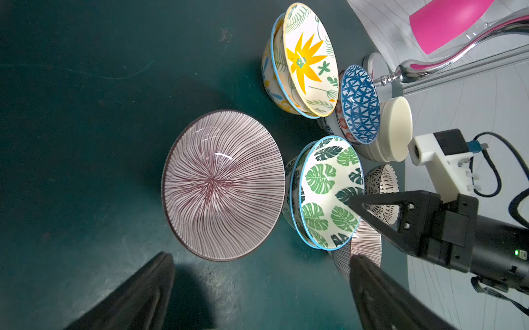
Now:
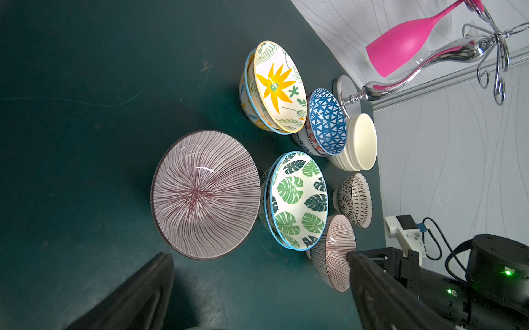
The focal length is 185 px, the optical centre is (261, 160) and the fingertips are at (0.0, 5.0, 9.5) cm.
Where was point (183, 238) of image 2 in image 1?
[198, 232]
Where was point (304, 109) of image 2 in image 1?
[335, 89]
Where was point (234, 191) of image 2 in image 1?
[254, 182]
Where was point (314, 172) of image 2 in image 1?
[351, 162]
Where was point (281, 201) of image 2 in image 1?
[309, 191]
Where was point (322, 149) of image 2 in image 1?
[352, 136]
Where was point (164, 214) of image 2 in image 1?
[177, 206]
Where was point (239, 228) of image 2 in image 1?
[260, 224]
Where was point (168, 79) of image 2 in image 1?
[182, 49]
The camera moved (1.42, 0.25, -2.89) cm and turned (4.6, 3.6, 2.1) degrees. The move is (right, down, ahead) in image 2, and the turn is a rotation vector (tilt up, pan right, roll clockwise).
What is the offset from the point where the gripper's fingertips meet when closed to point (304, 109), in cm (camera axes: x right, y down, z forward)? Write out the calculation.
In image 1: (335, 89)
Lens distortion: small
With the camera's turn undone = (335, 89) rotated by (-4.6, -3.6, -2.1) degrees = (318, 105)
Shift in x = 318 - 304 = 14 px
Pixels from centre = 318 - 261 = 57 px
Depth = (focal length × move right - pixels from centre × move ahead) / shift = (185 × 1.42 - 57 × (-2.89)) / 14 = (262.7 - (-164.73)) / 14 = 427.43 / 14 = 30.5 cm
Right of the camera ≈ 7.1 cm
Down from the camera ≈ -7.9 cm
From the fingertips = (right, down, depth) - fingertips = (7.1, -7.9, 30.5) - (0.0, 5.0, 9.5) = (7.1, -12.9, 21.0) cm
Would the fingertips close on that exact spot? no
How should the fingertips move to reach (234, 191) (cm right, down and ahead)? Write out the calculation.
In image 1: (254, 182)
Lens distortion: small
With the camera's turn undone = (254, 182) rotated by (-4.6, -3.6, -2.1) degrees = (243, 198)
Shift in x = 243 - 234 = 9 px, too small to triangulate
Depth by eye ≈ 22.2 cm
Right of the camera ≈ -3.3 cm
Down from the camera ≈ 3.5 cm
From the fingertips = (right, down, depth) - fingertips = (-3.3, 3.5, 22.2) - (0.0, 5.0, 9.5) = (-3.3, -1.5, 12.7) cm
Would the fingertips close on that exact spot? no
